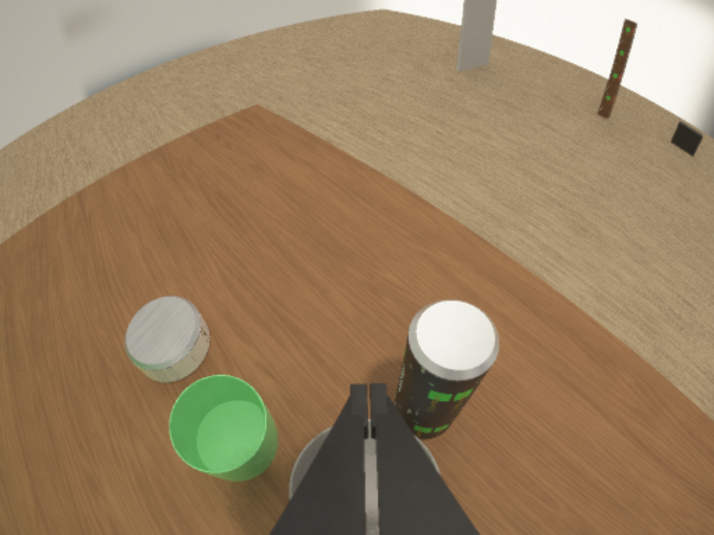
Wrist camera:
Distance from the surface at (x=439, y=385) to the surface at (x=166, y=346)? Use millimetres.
About 246 mm
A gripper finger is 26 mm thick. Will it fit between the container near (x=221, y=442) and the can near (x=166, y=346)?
Yes
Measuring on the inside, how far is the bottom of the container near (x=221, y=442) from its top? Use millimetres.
About 48 mm
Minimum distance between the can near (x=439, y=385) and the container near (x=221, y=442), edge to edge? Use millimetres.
About 97 mm
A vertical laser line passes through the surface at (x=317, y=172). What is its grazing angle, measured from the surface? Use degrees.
About 90°
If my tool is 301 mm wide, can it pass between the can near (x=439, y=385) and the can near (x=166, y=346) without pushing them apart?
No
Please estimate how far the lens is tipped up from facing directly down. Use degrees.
About 41°
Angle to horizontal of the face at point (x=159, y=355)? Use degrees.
About 1°
